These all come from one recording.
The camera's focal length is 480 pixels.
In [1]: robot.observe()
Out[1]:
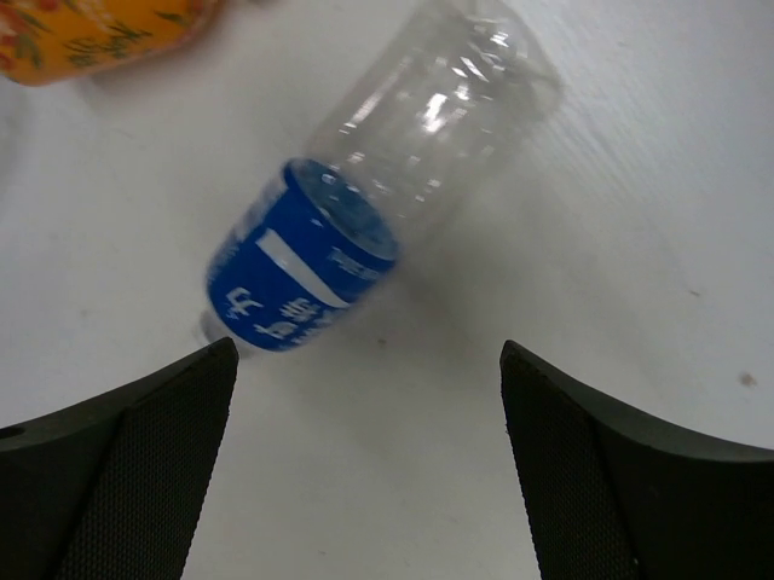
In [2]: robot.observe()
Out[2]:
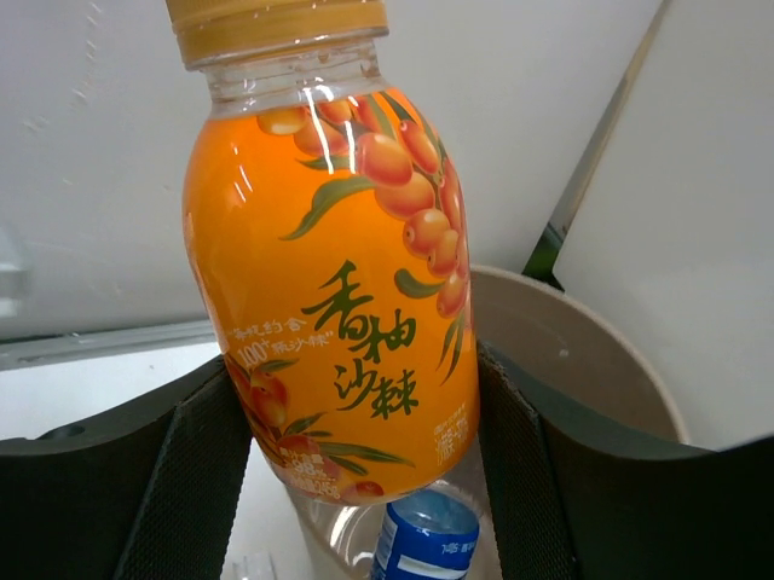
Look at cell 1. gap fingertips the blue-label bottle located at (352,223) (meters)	0.062
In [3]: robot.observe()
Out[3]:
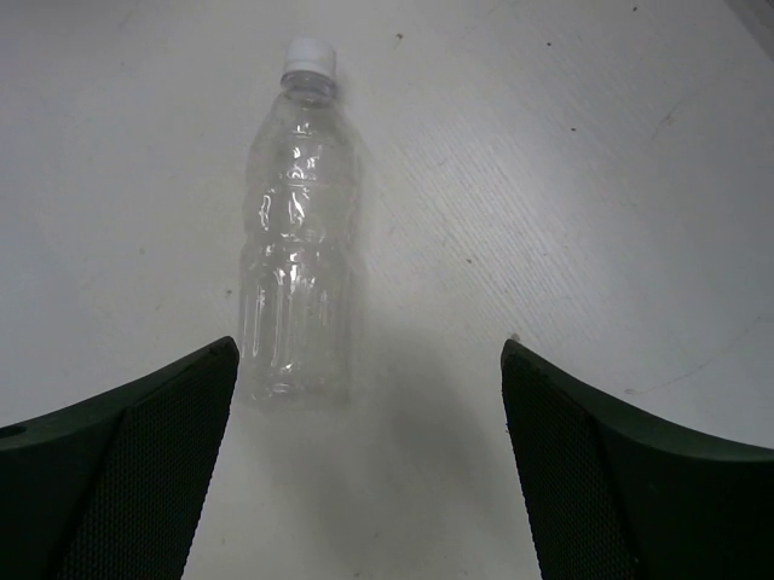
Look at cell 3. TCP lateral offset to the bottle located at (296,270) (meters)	left: 0.054
